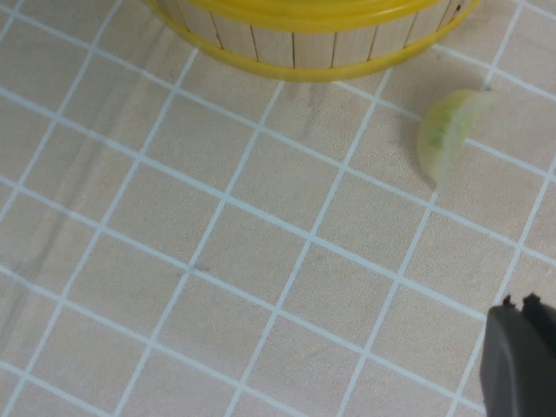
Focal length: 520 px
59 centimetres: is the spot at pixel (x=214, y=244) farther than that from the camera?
Nope.
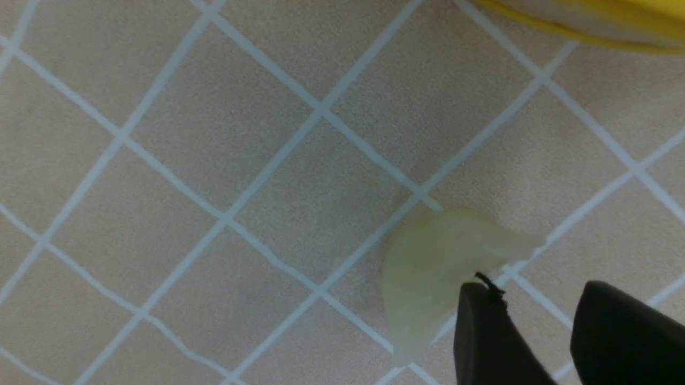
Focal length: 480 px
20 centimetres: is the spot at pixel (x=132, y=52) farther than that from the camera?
Nope.
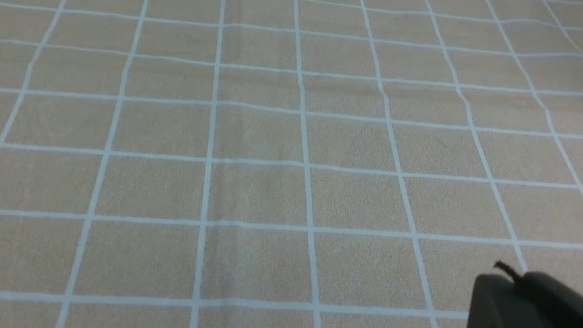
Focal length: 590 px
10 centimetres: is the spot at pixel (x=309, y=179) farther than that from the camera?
Yep.
